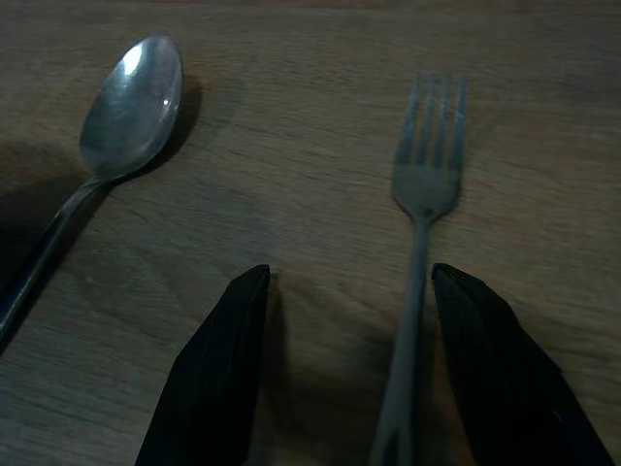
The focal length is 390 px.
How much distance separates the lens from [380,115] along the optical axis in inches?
5.80

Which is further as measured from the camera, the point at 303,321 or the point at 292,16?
the point at 292,16

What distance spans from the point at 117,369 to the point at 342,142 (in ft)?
0.332

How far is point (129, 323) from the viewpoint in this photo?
0.115 metres

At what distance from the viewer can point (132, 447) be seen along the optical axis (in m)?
0.097

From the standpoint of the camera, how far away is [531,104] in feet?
0.461

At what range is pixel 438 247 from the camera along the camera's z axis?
0.115 m

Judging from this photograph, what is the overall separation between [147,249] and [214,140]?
5.0 centimetres

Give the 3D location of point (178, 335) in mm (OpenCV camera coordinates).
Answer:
(-38, 31, 112)

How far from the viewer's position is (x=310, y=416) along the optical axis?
3.78 inches

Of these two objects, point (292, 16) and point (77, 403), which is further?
point (292, 16)

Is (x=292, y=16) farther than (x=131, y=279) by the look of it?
Yes

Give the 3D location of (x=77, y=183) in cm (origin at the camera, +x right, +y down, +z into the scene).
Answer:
(-8.9, -1.6, 14.8)

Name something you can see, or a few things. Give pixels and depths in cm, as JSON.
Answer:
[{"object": "spoon", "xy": [131, 98], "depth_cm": 15.3}]

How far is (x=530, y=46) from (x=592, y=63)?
0.023 m

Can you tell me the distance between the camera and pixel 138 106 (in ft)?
0.494

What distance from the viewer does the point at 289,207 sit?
0.426 feet

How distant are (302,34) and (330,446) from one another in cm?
16.8
